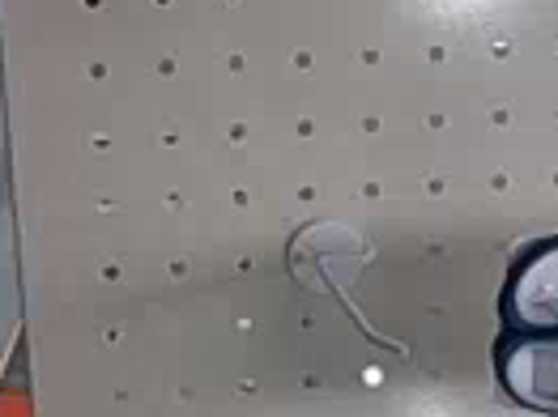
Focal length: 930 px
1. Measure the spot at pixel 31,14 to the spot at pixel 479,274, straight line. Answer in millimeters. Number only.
227
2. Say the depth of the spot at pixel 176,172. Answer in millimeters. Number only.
396
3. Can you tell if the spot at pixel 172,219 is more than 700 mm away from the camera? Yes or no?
No
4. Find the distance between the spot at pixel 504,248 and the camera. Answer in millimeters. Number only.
428
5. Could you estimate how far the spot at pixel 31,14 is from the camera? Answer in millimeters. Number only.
375
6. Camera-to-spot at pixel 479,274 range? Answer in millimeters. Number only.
428
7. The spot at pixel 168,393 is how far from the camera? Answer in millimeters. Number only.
414
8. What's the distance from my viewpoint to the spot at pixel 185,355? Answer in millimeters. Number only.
412
